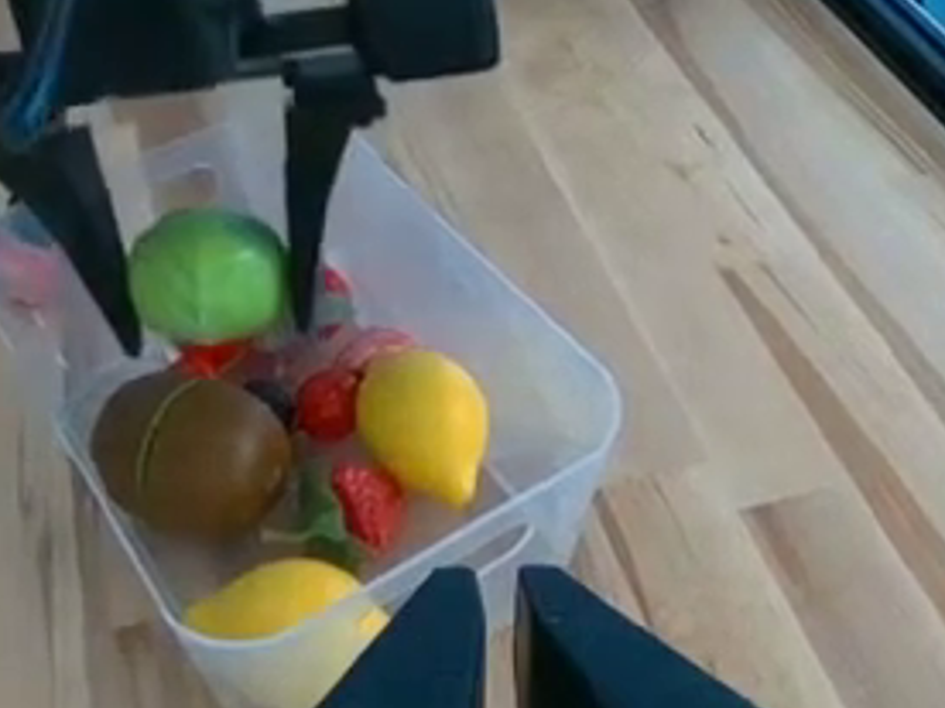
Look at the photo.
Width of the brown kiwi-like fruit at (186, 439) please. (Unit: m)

0.068

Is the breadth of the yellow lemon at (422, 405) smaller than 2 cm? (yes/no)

no

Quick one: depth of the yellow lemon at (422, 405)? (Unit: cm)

32.9

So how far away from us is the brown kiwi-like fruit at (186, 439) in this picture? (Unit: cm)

35.3

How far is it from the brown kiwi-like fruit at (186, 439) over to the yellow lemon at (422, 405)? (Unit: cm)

7.9

